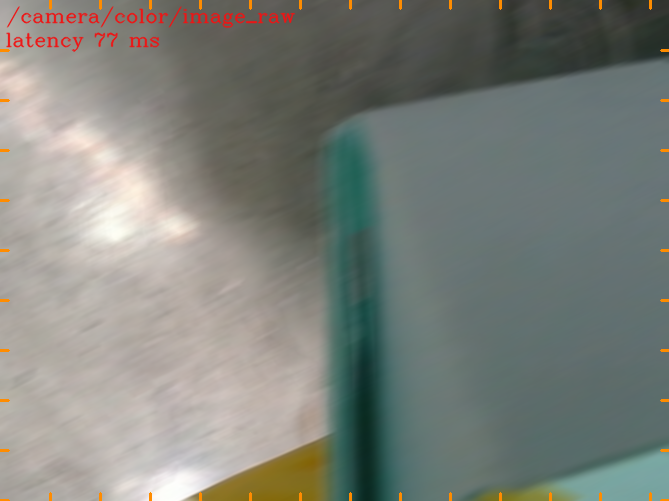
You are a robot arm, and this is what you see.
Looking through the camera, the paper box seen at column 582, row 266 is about 5 centimeters away.
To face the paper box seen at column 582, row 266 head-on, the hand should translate 2 centimeters right and 5 centimeters up.
